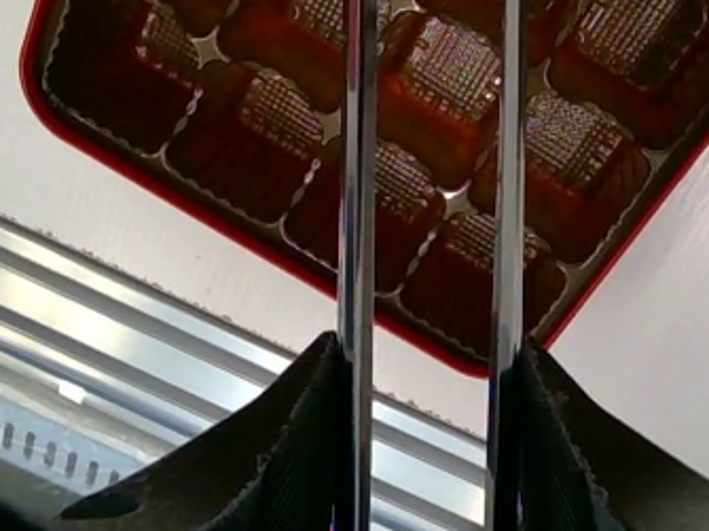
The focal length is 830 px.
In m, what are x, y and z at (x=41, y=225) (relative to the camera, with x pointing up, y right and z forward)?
(0.017, -0.127, 0.354)

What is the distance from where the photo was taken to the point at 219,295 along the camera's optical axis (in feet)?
1.133

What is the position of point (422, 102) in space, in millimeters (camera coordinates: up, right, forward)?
(54, 23, 274)

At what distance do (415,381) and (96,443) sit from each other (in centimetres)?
16.2

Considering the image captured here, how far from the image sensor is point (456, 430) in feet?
1.134

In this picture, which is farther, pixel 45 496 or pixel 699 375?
pixel 45 496

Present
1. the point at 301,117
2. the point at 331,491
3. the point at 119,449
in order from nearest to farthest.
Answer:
the point at 331,491
the point at 301,117
the point at 119,449

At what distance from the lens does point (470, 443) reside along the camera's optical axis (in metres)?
0.345

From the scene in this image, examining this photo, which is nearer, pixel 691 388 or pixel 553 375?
pixel 553 375

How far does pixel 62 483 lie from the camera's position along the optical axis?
42.1 cm

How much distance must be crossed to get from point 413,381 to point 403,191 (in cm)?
10.0

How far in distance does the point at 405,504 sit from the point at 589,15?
0.737 feet

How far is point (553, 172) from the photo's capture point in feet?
0.898

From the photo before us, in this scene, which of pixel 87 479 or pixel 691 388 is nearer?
pixel 691 388

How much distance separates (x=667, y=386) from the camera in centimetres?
30.7

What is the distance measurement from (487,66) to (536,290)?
75mm

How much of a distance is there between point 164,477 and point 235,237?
182mm

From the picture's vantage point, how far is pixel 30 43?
0.831ft

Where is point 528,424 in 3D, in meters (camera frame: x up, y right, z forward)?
(-0.021, 0.023, 0.108)

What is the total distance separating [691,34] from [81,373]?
0.291 metres

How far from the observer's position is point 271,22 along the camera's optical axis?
260 millimetres

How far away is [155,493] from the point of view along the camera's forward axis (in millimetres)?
78

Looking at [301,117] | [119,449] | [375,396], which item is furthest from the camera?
[119,449]
